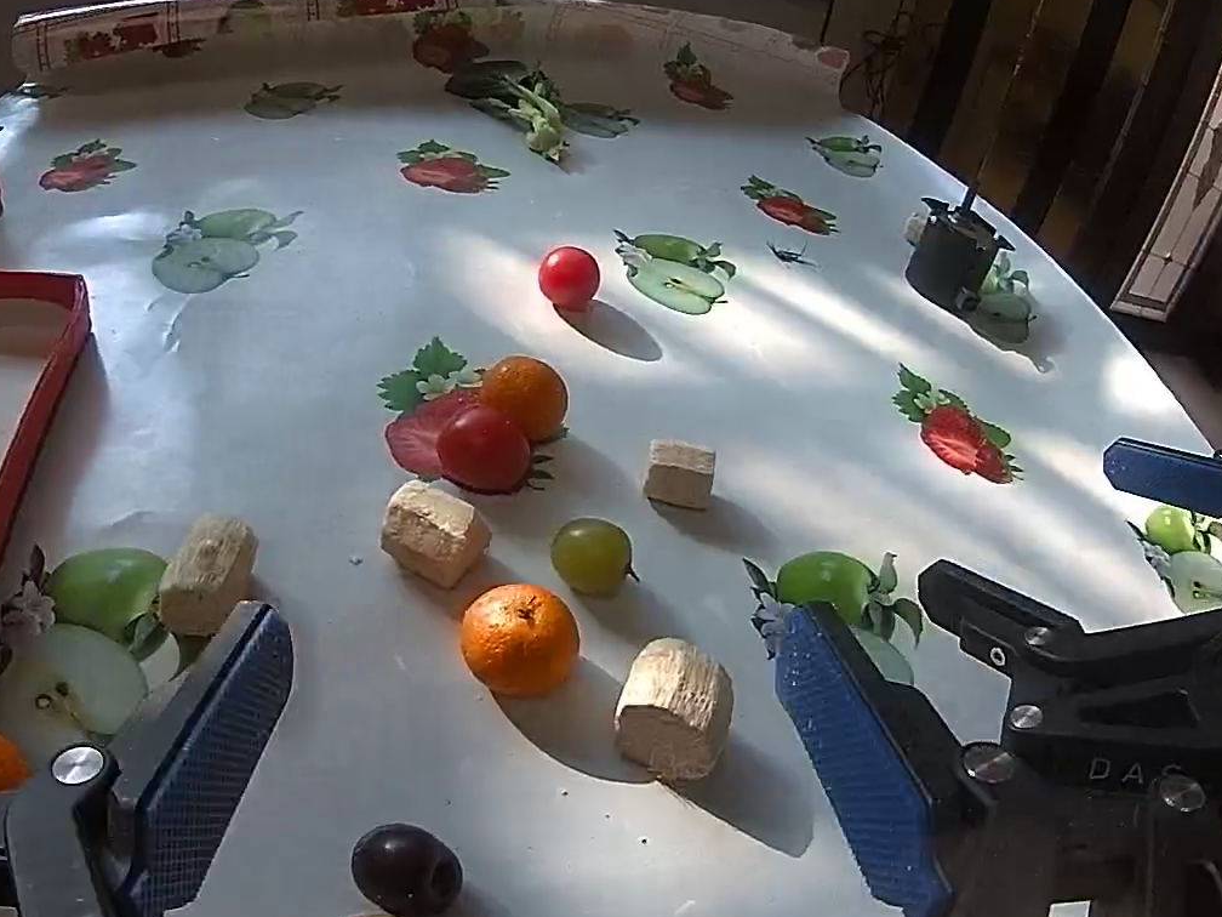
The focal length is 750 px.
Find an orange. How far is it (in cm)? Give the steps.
Location: (519, 634)
Edge pixels: (460, 639), (580, 639)
Size in the image = 580 - 460 = 120 px
Real size ≈ 3.6 cm
Depth = focal length · real size / size in the image = 750 · 3.6 / 120 = 22.5 cm
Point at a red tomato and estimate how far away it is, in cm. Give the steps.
Location: (479, 449)
Edge pixels: (437, 448), (530, 448)
Size in the image = 530 - 437 = 93 px
Real size ≈ 3.5 cm
Depth = focal length · real size / size in the image = 750 · 3.5 / 93 = 28.2 cm
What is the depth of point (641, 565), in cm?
27.1
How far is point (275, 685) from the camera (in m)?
0.107
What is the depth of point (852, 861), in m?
0.189
